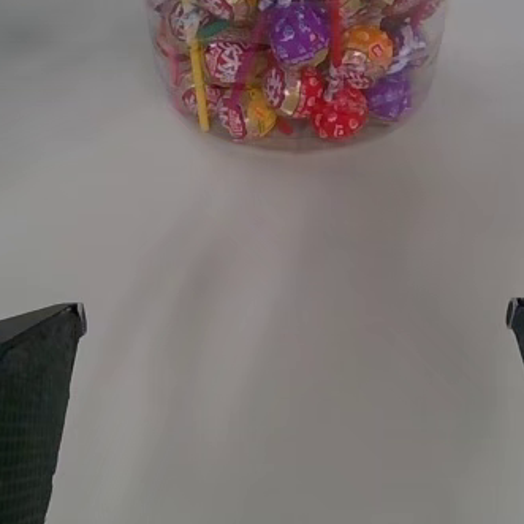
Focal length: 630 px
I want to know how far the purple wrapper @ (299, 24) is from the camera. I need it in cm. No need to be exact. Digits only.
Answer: 24
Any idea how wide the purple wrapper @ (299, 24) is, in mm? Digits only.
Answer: 24
